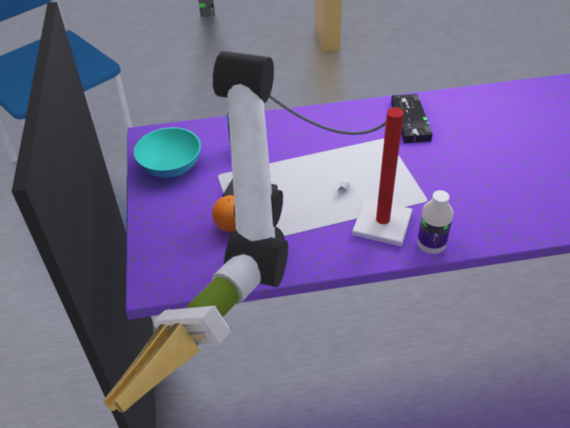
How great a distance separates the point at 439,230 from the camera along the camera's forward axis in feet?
4.053

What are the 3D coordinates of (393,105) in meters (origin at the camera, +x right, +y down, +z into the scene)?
(0.269, -0.269, 1.605)

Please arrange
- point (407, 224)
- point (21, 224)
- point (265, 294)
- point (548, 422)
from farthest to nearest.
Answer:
point (21, 224)
point (548, 422)
point (407, 224)
point (265, 294)

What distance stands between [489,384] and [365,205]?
948 millimetres

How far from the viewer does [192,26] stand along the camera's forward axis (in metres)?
3.551

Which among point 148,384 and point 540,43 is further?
point 540,43

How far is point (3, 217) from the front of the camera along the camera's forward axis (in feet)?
8.395

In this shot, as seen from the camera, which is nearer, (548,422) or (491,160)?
(491,160)

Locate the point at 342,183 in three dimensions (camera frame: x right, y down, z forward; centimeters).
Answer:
(12.4, -6.6, 140.3)

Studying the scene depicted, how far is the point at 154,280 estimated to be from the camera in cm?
125.6

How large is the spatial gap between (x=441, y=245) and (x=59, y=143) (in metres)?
0.753

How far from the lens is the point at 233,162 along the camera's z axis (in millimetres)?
948

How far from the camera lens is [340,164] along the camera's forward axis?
147.5cm

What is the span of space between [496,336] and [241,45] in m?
2.040

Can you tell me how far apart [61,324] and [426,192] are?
1.385 metres

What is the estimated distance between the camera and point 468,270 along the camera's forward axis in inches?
90.73

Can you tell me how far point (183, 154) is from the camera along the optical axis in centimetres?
150.8
